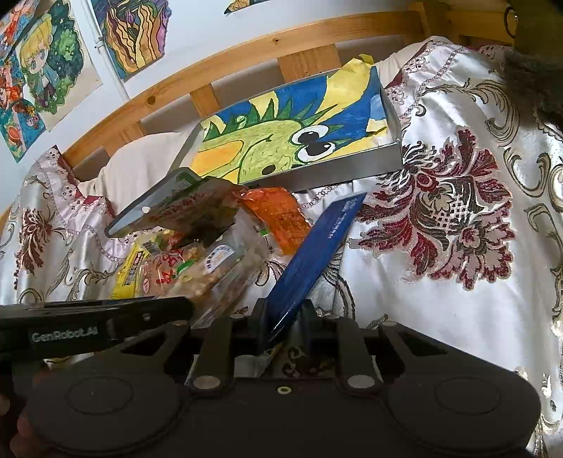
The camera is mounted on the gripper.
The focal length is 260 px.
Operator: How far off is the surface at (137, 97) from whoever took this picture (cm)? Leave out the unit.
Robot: 44
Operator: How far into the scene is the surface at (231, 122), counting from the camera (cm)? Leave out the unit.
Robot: 47
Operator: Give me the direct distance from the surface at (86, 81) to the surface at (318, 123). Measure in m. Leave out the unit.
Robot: 0.61
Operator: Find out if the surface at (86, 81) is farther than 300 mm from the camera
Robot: yes
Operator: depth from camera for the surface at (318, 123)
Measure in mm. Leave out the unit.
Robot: 356
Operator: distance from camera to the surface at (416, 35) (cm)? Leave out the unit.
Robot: 37
